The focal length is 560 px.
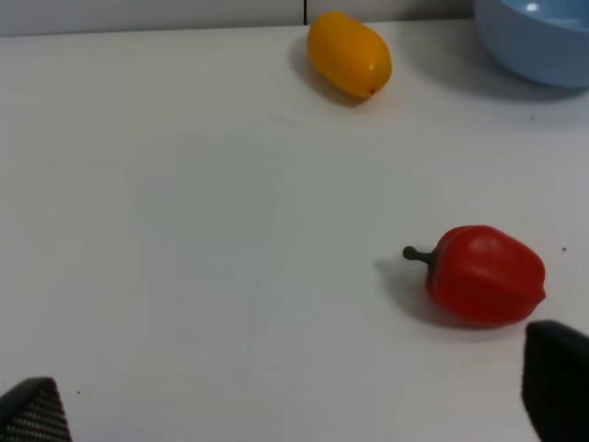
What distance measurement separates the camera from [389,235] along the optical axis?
38.8cm

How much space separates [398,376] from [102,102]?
0.335 m

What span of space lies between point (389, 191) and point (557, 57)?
15.8 centimetres

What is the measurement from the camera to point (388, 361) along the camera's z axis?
326mm

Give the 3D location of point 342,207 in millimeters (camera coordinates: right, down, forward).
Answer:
(36, -7, 404)

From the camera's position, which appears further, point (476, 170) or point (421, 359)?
point (476, 170)

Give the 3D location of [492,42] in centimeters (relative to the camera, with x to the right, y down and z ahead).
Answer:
(16.2, -14.2, 45.9)

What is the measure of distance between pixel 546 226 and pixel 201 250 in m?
0.240

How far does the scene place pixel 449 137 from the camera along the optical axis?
0.456m

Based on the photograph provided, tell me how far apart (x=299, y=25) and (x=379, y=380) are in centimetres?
38.6

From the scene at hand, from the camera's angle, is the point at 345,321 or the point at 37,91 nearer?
the point at 345,321

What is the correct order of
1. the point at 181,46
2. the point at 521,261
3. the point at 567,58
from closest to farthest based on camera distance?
the point at 521,261, the point at 567,58, the point at 181,46

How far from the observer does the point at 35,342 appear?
33.3 cm

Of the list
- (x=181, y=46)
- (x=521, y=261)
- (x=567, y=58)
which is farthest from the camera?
(x=181, y=46)

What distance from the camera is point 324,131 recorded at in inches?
18.12

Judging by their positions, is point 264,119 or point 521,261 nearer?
point 521,261

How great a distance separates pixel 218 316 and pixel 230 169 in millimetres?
129

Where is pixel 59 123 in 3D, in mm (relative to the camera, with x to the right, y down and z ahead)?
(-192, -77, 464)

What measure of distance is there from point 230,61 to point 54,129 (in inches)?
6.60

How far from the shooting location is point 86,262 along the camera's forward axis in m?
0.372

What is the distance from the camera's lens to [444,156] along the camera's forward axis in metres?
0.441

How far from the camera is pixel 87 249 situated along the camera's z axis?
379 millimetres

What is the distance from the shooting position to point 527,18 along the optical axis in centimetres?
40.8
